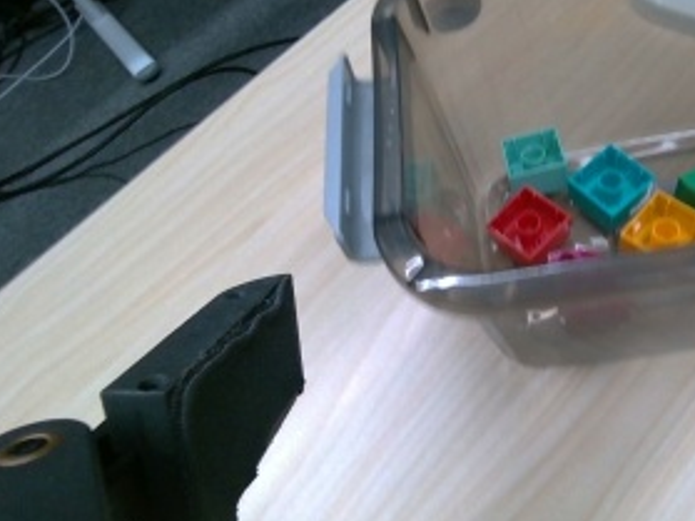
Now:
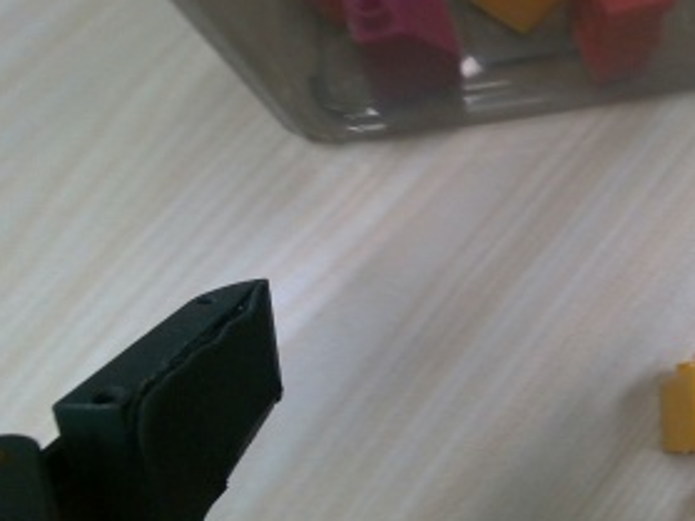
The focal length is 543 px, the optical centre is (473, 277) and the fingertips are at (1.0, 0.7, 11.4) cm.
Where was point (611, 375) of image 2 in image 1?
out of view
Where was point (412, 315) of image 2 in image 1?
[605, 496]
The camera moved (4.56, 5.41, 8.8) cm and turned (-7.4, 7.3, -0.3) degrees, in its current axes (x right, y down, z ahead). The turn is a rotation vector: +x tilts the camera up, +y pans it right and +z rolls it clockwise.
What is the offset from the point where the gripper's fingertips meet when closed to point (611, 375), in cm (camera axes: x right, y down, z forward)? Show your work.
In image 1: out of view, so can't triangulate
Estimated depth ≈ 15.8 cm
Right of the camera = (x − centre x) × depth ÷ focal length = (611 − 473) × 15.8 ÷ 543 = 4.0 cm
Down from the camera = (y − centre y) × depth ÷ focal length = (375 − 277) × 15.8 ÷ 543 = 2.9 cm
From the fingertips = (right, down, depth) − fingertips = (4.0, 2.9, 15.8) − (1.0, 0.7, 11.4) = (3.0, 2.2, 4.4) cm
Between the fingers? no
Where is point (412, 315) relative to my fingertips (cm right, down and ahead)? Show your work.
In image 1: (605, 496)
Lens distortion: small
With the camera's turn undone = (605, 496) rotated by (7.4, -7.3, 0.3) degrees = (529, 415)
Disparity in x = 529 − 412 = 117 px
Pixels from centre = 529 − 473 = 56 px
Depth = (focal length × move right − pixels from centre × move ahead) ÷ disparity = (543 × 4.56 − 56 × 8.8) ÷ 117 = (2476.08 − 492.8) ÷ 117 = 1983.28 ÷ 117 = 17.0 cm
Right of the camera = (x − centre x) × depth ÷ focal length = (412 − 473) × 17.0 ÷ 543 = -1.9 cm
Down from the camera = (y − centre y) × depth ÷ focal length = (315 − 277) × 17.0 ÷ 543 = 1.2 cm
From the fingertips = (right, down, depth) − fingertips = (-1.9, 1.2, 17.0) − (1.0, 0.7, 11.4) = (-2.9, 0.5, 5.6) cm
Between the fingers? no
